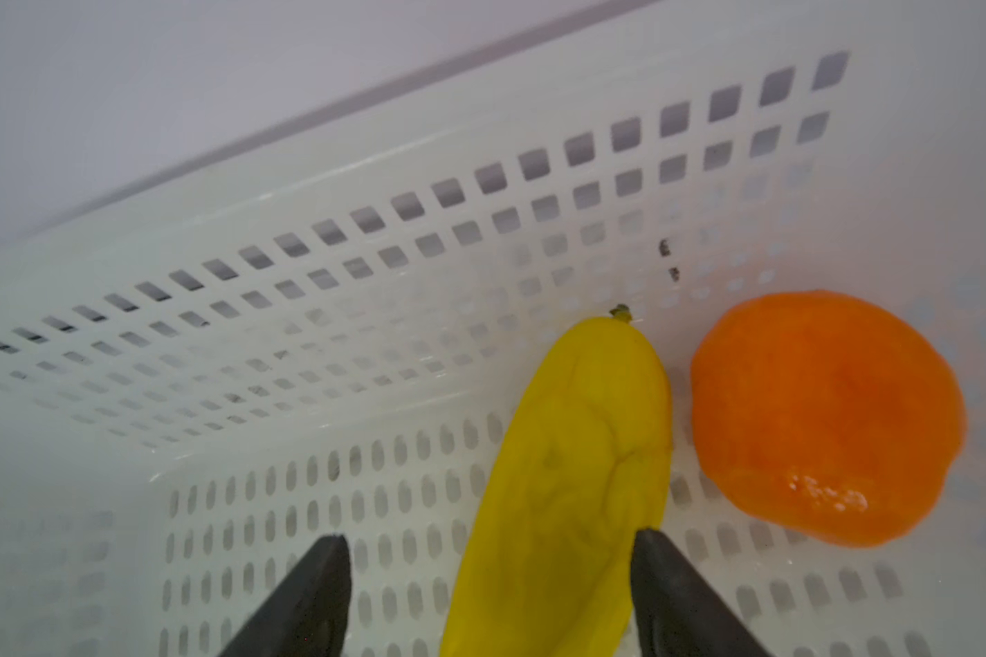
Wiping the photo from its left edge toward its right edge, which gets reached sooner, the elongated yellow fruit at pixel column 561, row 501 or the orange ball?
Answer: the elongated yellow fruit
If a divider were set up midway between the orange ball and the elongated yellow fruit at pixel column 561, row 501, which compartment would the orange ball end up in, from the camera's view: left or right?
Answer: right
